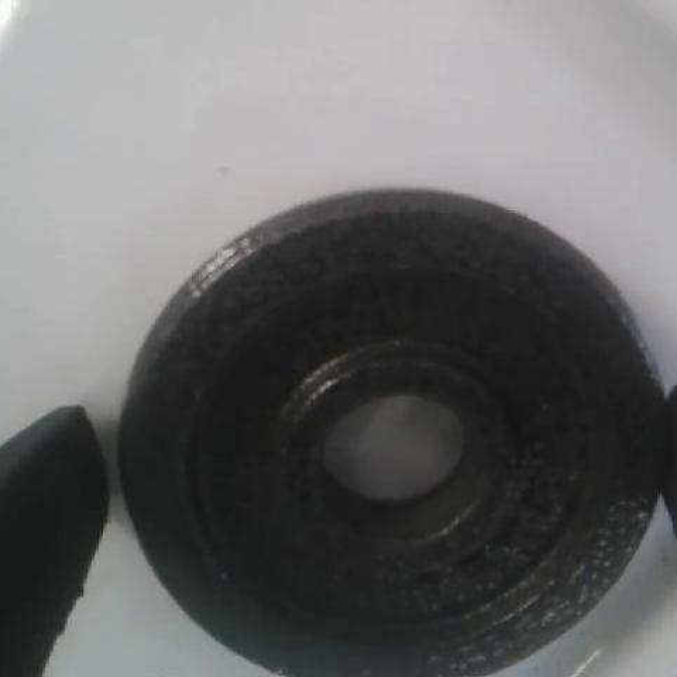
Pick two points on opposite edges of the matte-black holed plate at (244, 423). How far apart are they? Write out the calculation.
Actual span ≈ 8.1 cm
Opposite edges: (119, 434), (660, 434)
Span in pixels = 660 - 119 = 541 px
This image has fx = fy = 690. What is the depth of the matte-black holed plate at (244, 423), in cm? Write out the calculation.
Distance from the camera = focal length * actual span / span in pixels = 690 * 8.1 / 541 = 10.3 cm
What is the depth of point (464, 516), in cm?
10.9
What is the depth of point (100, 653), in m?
0.125
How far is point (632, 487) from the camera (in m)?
0.107
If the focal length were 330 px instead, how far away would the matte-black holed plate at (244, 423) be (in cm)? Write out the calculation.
Distance from the camera = focal length * actual span / span in pixels = 330 * 8.1 / 541 = 4.9 cm
